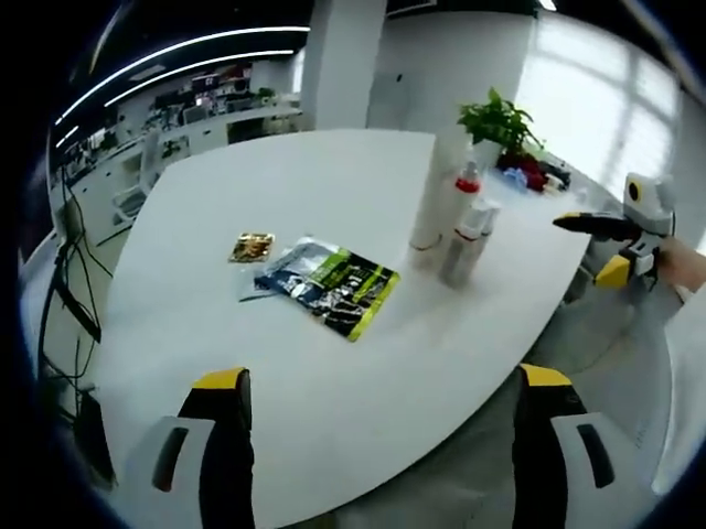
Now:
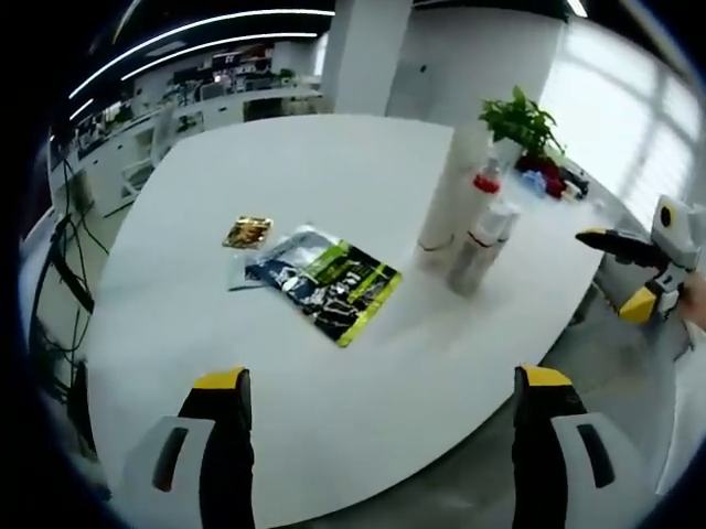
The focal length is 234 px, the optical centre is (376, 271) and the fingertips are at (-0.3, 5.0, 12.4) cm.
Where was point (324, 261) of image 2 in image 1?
[327, 268]
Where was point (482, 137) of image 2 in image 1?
[462, 141]
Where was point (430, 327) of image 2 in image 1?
[428, 320]
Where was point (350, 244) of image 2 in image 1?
[349, 250]
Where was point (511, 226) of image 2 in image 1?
[493, 220]
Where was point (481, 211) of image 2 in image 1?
[464, 209]
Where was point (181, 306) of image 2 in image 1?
[193, 321]
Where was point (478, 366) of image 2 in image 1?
[475, 351]
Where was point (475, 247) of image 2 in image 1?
[462, 243]
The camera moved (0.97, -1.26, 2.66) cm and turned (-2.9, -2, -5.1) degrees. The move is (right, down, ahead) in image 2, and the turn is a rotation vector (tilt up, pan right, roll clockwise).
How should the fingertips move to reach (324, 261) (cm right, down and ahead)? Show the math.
In image 1: (327, 268)
Lens distortion: small
Corrected for the turn = (327, 268) rotated by (2.9, 2, 5.1) degrees = (336, 252)
Parallax in x = 336 - 324 = 12 px
Pixels from centre = 336 - 376 = -40 px
Depth = (focal length * move right - pixels from centre * move ahead) / parallax = (234 * 0.97 - (-40) * 2.66) / 12 = (226.98 - (-106.4)) / 12 = 333.38 / 12 = 27.8 cm
Right of the camera = (x - centre x) * depth / focal length = (324 - 376) * 27.8 / 234 = -6.2 cm
Down from the camera = (y - centre y) * depth / focal length = (261 - 271) * 27.8 / 234 = -1.2 cm
From the fingertips = (right, down, depth) - fingertips = (-6.2, -1.2, 27.8) - (-0.3, 5.0, 12.4) = (-5.9, -6.2, 15.4) cm
Between the fingers? no
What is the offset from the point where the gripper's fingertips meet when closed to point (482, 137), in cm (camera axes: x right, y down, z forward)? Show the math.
In image 1: (462, 141)
Lens distortion: too large to triangulate
Estimated depth: about 19.0 cm
Right of the camera: about 10.7 cm
Down from the camera: about -13.6 cm
From the fingertips = (right, down, depth) - fingertips = (10.7, -13.6, 19.0) - (-0.3, 5.0, 12.4) = (11.0, -18.6, 6.6) cm
Between the fingers? no
